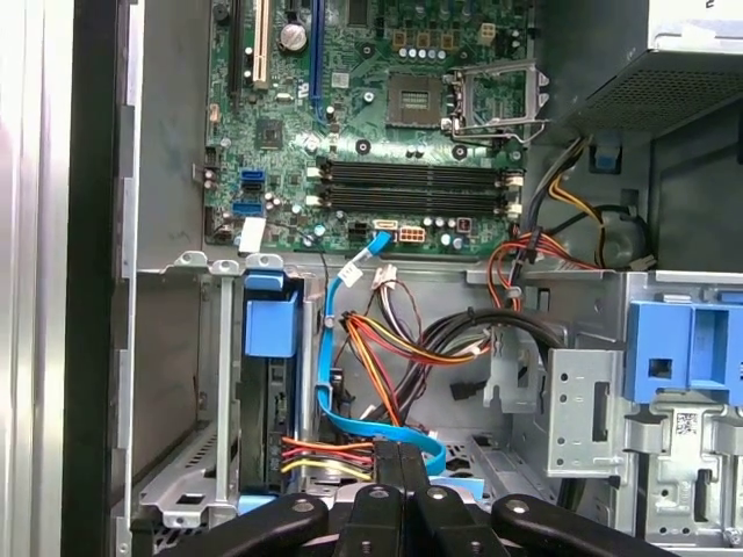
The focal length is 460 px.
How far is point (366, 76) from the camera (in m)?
0.351
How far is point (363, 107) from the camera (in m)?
0.352
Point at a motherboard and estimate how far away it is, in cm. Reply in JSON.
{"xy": [339, 99], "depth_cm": 35.1}
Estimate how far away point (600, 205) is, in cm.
36.7
